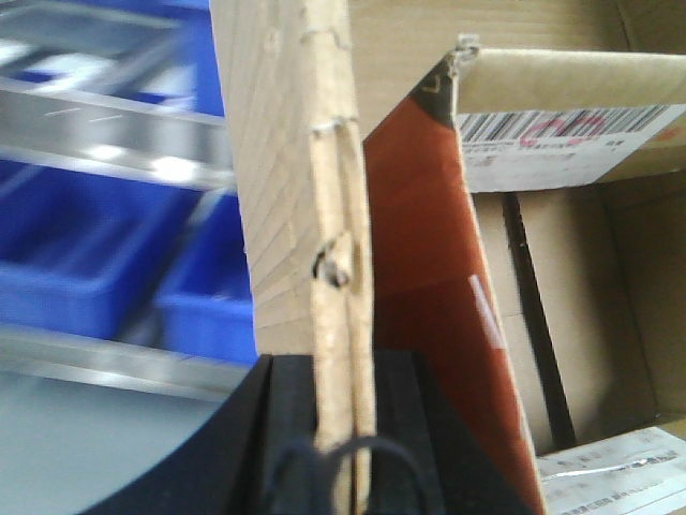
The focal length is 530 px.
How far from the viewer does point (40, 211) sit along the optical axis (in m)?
1.03

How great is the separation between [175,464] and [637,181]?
1.046 feet

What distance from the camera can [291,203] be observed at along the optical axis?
0.12m

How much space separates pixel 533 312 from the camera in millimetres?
300

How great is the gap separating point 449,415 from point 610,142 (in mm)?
211

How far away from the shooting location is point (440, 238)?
0.16 metres

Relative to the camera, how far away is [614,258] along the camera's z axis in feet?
1.06

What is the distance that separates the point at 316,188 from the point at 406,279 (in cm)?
9.7

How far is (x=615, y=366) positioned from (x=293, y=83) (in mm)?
286

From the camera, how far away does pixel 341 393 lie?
3.29 inches

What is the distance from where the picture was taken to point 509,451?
0.14 meters

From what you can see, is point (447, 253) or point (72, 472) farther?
point (72, 472)

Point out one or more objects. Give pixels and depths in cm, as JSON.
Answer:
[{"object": "red-brown packet", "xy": [413, 269], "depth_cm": 17.7}, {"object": "white barcode label", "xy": [568, 133], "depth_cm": 23.7}]

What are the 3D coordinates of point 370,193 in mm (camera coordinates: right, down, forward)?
(16, -16, 211)

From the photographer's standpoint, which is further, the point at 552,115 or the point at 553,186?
the point at 553,186

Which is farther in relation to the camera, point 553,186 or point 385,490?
point 553,186

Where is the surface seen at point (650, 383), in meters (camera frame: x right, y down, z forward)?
(0.185, 0.087, 0.310)

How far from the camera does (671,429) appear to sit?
28.0 cm
